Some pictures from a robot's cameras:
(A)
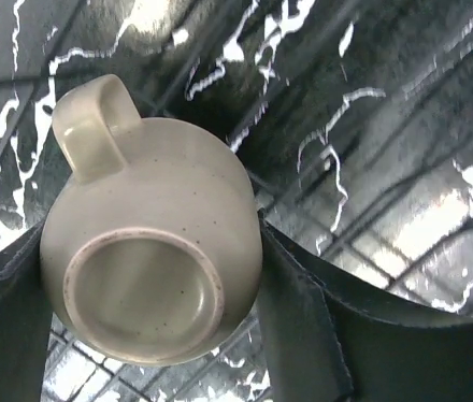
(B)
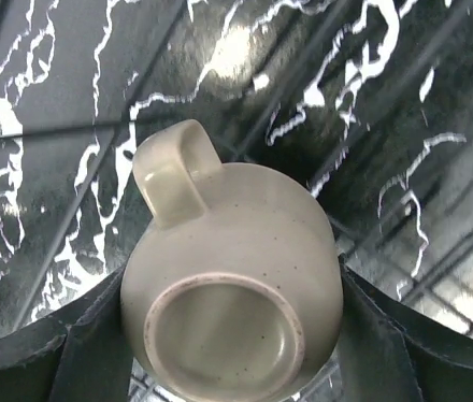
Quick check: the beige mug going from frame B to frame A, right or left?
left
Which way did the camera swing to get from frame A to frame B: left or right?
left
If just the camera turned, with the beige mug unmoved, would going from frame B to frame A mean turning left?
no
